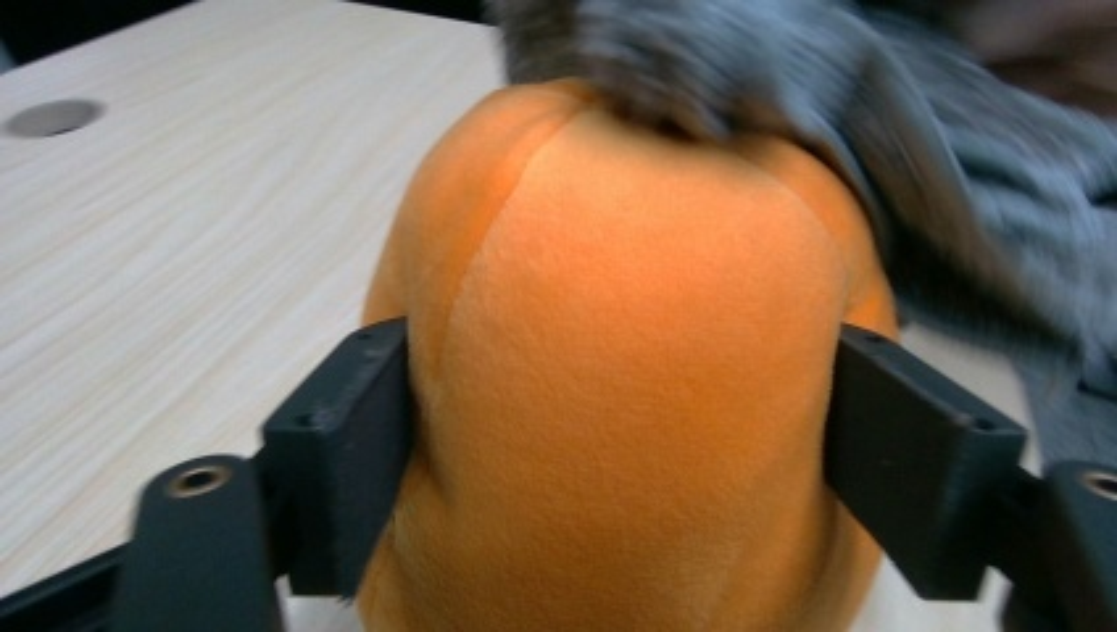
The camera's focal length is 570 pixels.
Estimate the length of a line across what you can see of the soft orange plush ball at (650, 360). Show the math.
Physical size ≈ 6.2 cm
Opposite edges: (410, 354), (832, 366)
Apparent size = sqrt((832 - 410)^2 + (366 - 354)^2) = 422 px
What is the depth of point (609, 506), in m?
0.074
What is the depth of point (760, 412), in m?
0.077
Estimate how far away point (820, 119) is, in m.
0.089
